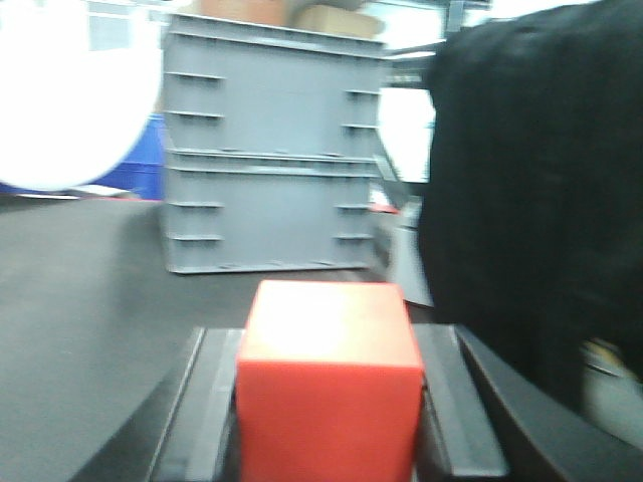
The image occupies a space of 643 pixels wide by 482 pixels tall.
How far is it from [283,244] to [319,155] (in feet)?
0.607

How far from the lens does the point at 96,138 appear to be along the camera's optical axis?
4.305 ft

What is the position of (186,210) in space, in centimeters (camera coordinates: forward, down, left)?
(89.1, -2.4, 24.3)

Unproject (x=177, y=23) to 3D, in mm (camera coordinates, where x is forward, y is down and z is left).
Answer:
(804, -321, 232)

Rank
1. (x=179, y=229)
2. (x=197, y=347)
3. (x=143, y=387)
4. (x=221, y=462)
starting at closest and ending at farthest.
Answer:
(x=221, y=462) → (x=197, y=347) → (x=143, y=387) → (x=179, y=229)

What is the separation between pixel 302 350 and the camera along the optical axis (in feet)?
0.283

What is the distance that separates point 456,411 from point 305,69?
864 millimetres

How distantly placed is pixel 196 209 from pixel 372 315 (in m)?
0.831

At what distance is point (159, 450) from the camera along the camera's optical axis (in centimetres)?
7.1

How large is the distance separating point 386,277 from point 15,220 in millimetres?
843

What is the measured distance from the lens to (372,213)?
0.993 meters

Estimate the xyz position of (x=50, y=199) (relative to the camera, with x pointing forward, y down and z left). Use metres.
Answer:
(1.340, -0.065, 0.724)

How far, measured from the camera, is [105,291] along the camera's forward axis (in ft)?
2.703

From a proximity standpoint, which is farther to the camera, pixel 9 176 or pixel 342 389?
pixel 9 176

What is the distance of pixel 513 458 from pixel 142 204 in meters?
1.393

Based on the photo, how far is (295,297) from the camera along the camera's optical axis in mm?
105

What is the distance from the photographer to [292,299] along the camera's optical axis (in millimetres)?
104

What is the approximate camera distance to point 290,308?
0.100m

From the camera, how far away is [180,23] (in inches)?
31.76

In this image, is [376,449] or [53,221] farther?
[53,221]

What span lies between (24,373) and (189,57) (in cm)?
52.5

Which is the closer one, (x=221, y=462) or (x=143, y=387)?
(x=221, y=462)

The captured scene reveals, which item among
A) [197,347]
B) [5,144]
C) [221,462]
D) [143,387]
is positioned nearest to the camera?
[221,462]
